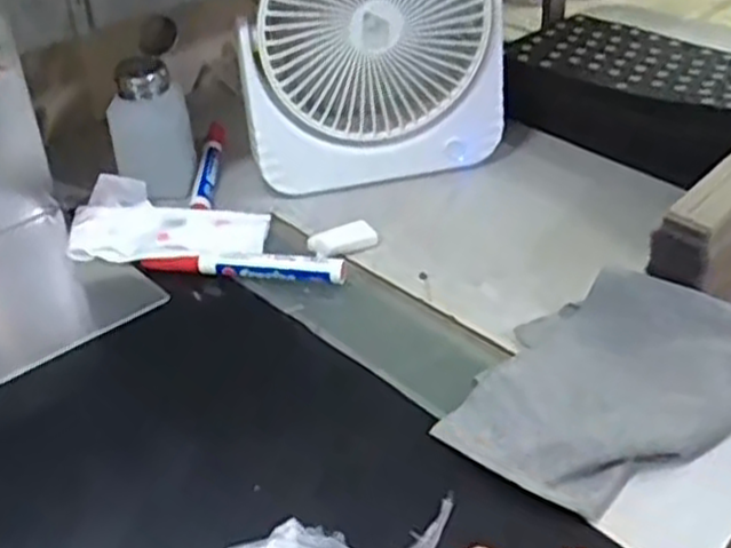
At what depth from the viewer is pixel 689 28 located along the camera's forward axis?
107.1cm

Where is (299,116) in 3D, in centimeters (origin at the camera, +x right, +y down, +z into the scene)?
(-4.9, -11.7, 64.9)

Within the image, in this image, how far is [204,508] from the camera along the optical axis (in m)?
0.437

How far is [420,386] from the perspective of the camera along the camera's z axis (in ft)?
1.639

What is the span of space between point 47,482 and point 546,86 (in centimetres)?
47.3

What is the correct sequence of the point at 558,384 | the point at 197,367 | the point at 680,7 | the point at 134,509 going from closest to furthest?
the point at 134,509 < the point at 558,384 < the point at 197,367 < the point at 680,7

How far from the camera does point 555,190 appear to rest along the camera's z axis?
2.246 feet

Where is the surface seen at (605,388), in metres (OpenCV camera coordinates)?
(0.127, 0.061, 0.476)

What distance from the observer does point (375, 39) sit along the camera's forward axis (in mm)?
631

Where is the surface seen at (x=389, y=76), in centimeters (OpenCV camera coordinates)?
(1.8, -14.8, 65.9)

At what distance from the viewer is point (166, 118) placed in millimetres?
669

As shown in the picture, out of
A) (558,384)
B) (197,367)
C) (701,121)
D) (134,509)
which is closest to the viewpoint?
(134,509)

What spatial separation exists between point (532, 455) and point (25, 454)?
27.4 centimetres

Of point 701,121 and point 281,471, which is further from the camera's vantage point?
point 701,121

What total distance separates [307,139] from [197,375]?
0.224 m

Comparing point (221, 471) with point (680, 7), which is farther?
point (680, 7)

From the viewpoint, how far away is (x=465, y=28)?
2.164 feet

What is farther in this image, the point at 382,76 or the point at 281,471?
the point at 382,76

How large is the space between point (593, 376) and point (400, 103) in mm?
281

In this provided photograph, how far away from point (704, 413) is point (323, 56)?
1.204 ft

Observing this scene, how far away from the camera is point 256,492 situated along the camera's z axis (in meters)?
0.443

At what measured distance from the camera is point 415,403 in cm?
49.3

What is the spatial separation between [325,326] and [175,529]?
16.8cm
